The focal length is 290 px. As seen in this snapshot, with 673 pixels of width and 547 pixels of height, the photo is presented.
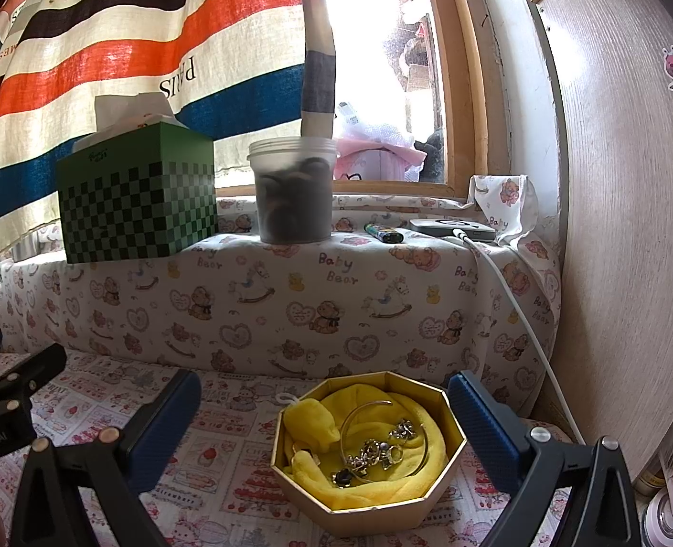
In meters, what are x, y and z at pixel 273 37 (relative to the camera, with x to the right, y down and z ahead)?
(-0.061, -0.243, 0.223)

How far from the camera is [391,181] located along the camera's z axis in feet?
1.338

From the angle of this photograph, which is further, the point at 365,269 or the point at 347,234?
the point at 347,234

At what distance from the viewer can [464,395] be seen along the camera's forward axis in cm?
9.1

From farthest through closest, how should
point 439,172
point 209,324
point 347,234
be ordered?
point 439,172 → point 347,234 → point 209,324

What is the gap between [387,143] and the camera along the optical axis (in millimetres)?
424

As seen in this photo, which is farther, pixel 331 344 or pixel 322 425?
pixel 331 344

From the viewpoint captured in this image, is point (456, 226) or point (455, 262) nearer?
point (455, 262)

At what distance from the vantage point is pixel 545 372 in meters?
0.253

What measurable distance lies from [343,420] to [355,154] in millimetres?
377

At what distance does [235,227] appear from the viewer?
365 mm

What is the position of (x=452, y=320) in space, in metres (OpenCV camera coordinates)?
(0.118, 0.047, 0.279)

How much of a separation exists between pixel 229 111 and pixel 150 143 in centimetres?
11.8

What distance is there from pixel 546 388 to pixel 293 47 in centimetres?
45.3

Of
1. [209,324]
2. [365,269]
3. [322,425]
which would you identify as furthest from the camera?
[209,324]

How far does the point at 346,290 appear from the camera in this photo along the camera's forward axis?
267 mm

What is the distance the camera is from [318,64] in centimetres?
22.5

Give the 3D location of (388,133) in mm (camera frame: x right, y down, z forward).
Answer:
(83, -221, 421)

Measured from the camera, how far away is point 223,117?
300 millimetres

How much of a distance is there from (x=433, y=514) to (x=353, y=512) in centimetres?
7.2

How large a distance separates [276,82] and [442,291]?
0.273 m

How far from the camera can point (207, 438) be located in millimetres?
199

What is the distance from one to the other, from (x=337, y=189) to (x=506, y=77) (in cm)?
31.8
